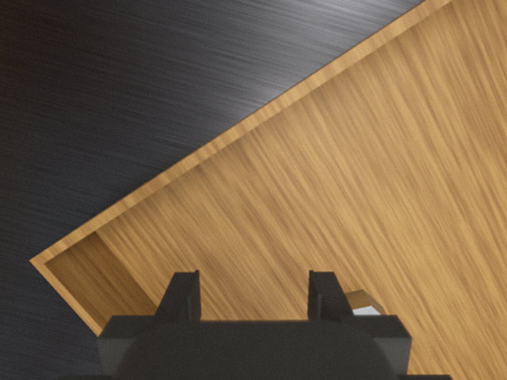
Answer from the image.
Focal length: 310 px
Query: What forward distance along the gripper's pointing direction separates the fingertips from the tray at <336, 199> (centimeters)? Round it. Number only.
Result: 5
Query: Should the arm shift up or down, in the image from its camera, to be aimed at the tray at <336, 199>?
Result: up
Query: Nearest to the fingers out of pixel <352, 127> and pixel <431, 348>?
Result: pixel <352, 127>
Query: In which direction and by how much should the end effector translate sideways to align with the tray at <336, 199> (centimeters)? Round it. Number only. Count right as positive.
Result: +5
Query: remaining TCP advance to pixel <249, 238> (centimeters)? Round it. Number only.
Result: 5
